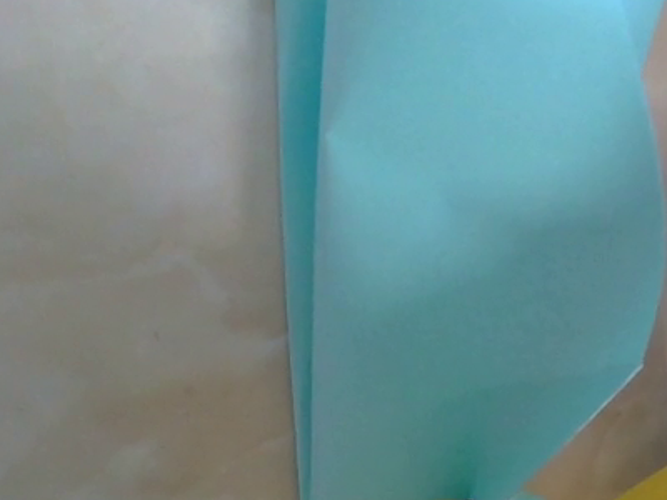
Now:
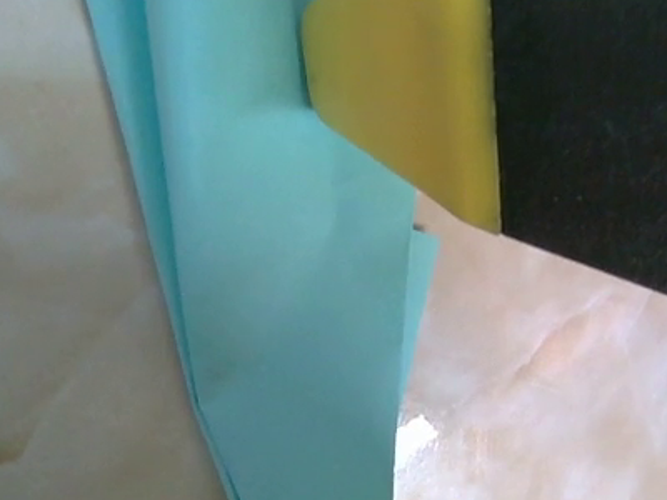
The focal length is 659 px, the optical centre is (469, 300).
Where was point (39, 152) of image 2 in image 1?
[179, 447]
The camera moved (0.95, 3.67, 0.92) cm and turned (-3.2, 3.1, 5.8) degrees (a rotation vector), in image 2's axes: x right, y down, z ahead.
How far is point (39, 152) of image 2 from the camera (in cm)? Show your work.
Same point in image 1: (179, 447)
Lens distortion: small
Corrected for the turn = (179, 447) rotated by (3.2, -3.1, -5.8) degrees = (154, 443)
Shift in y = 443 - 152 = 291 px
Pixels from centre = 443 - 300 = 143 px
Depth = (focal length · move down - pixels from centre · move ahead) / shift = (659 · 3.67 - 143 · 0.92) / 291 = (2418.53 - 131.56) / 291 = 2286.97 / 291 = 7.9 cm
